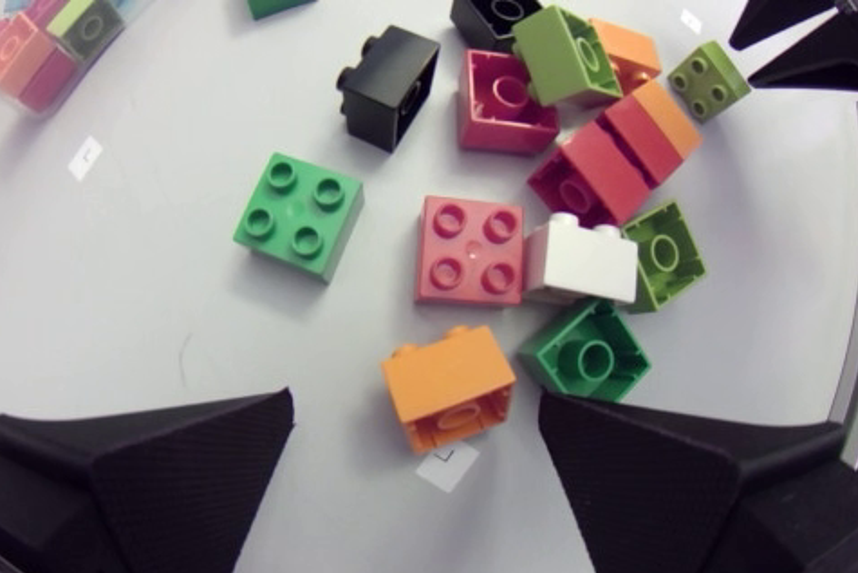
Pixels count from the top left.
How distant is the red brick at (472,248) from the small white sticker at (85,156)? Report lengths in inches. approximately 6.8 in
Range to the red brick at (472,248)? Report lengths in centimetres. approximately 12.0 cm
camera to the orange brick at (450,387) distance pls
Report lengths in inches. approximately 4.0 in
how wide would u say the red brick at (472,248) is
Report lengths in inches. approximately 1.3 in
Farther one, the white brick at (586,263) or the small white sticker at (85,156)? the small white sticker
